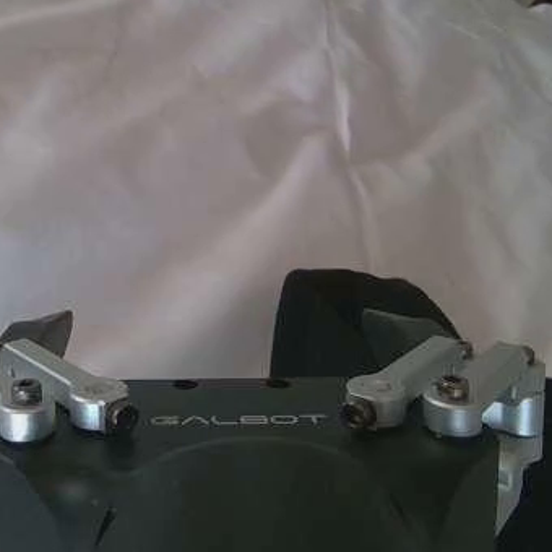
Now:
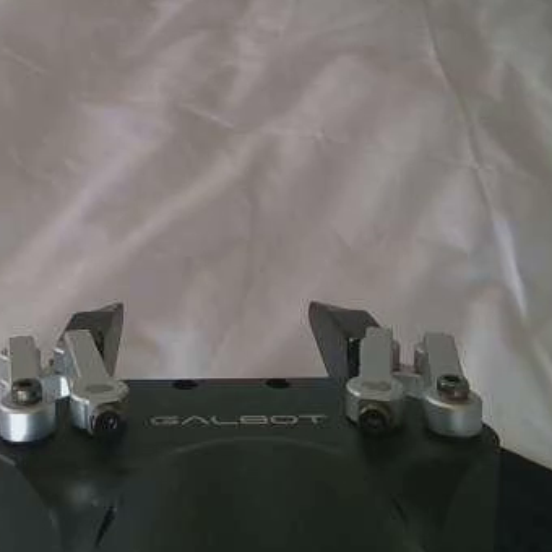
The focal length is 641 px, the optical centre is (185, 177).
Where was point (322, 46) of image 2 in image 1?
out of view
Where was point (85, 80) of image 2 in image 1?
out of view
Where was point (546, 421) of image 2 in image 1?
[349, 219]
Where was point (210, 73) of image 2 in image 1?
out of view
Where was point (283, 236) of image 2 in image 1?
[145, 57]
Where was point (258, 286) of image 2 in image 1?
[115, 85]
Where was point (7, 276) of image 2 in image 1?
out of view
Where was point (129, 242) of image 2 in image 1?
out of view
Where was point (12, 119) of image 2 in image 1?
out of view
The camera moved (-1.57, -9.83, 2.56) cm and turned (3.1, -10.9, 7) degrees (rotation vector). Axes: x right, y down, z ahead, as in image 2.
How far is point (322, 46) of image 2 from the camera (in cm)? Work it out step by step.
Same point in image 1: out of view, so can't triangulate
Depth by eye: about 67.4 cm
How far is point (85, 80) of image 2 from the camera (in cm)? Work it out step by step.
Same point in image 1: out of view, so can't triangulate
Depth by eye: about 53.4 cm
